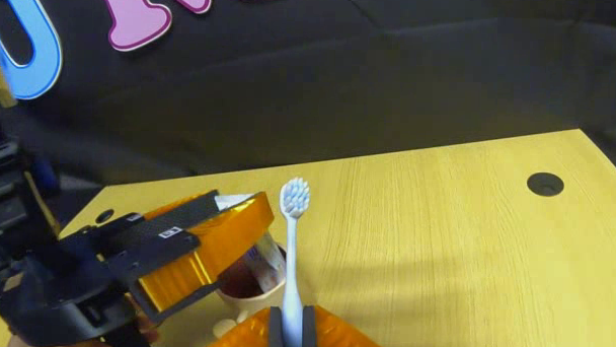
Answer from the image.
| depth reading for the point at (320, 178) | 52.5 cm. |
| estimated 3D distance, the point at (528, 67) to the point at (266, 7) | 38.0 cm. |
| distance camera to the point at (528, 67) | 37.1 cm. |
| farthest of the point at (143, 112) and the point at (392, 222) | The point at (143, 112). |
